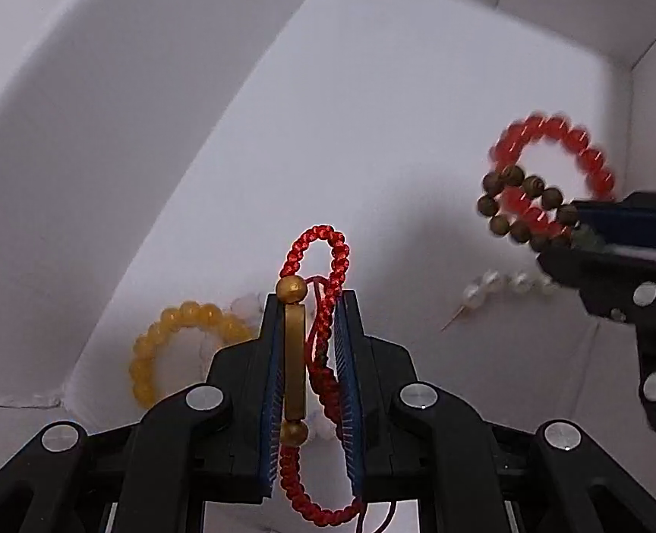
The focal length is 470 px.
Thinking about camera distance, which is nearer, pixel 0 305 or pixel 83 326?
pixel 0 305

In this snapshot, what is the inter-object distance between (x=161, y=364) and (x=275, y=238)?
0.255 ft

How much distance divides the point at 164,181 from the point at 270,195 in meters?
0.051

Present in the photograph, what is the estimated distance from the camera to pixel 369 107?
233 millimetres

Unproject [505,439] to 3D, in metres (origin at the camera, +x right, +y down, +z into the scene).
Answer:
(0.031, 0.031, 0.075)

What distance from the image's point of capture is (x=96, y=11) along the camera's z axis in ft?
0.377

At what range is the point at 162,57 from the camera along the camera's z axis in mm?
159

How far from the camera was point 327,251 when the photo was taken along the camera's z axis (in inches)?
8.36

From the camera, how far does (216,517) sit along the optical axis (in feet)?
0.547

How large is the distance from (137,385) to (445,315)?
0.454ft

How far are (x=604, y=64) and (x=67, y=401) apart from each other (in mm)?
367

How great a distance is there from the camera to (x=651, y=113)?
213 millimetres

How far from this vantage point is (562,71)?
24.5 cm

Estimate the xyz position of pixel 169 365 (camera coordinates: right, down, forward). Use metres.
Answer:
(-0.069, 0.045, 0.195)

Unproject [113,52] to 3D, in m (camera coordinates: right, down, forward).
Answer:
(-0.072, -0.070, 0.132)

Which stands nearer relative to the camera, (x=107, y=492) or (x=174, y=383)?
(x=107, y=492)

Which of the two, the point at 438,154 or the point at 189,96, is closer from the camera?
the point at 189,96

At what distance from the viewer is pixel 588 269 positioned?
0.419 feet

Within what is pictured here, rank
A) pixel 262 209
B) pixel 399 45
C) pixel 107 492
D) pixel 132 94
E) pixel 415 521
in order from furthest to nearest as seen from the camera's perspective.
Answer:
pixel 399 45 → pixel 262 209 → pixel 415 521 → pixel 132 94 → pixel 107 492

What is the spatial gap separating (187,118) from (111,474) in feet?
0.553

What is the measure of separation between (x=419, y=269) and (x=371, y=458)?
147 mm

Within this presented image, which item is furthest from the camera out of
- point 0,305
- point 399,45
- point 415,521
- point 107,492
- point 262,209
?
point 399,45

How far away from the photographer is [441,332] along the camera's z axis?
20.4 cm
